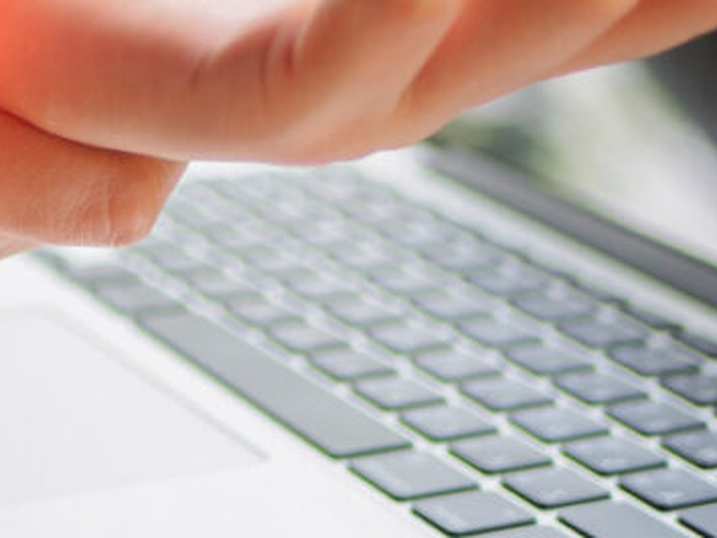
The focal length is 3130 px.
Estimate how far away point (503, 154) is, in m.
0.840
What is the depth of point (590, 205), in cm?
80.0
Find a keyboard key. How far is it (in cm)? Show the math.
Position in the image: (274, 387)
Endpoints: (144, 316), (395, 450)
Size in the image = √((395 − 144)² + (450 − 316)²) = 285 px
True size ≈ 6.5 cm
Depth = focal length × true size ÷ size in the image = 3130 × 6.5 ÷ 285 = 71.4 cm
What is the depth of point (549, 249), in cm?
79.9
